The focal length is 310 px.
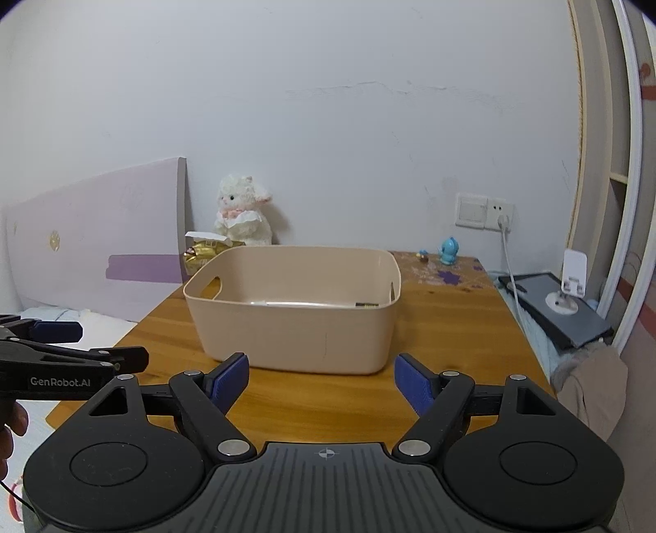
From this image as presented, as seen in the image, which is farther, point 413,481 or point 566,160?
point 566,160

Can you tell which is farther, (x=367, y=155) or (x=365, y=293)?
(x=367, y=155)

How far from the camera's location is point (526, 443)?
0.168ft

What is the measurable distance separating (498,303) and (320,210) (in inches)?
20.13

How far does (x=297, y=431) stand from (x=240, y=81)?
831 millimetres

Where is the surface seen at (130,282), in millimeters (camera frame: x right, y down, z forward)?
(-674, -19, 889)

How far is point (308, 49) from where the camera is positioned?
0.61m

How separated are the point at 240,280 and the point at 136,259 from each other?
22.08 inches

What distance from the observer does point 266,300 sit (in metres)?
0.57

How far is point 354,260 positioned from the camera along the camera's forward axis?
0.52 m

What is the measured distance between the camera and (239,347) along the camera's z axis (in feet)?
1.28

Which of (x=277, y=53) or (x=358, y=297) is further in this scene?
(x=277, y=53)

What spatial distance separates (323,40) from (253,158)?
1.257 ft

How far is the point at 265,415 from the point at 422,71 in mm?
807

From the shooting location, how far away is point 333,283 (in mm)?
543

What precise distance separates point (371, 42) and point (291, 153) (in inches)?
14.73

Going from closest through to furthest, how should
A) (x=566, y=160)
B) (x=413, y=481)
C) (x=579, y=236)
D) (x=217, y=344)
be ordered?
(x=413, y=481) < (x=217, y=344) < (x=566, y=160) < (x=579, y=236)

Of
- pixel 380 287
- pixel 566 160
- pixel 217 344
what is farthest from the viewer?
pixel 566 160

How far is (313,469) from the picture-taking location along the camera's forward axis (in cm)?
5.1

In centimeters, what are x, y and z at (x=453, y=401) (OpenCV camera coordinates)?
(3.5, 3.2, 7.6)

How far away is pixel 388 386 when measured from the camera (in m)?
0.39

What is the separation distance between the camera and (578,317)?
55.8cm

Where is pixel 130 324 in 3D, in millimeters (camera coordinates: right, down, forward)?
(-710, 131, 933)
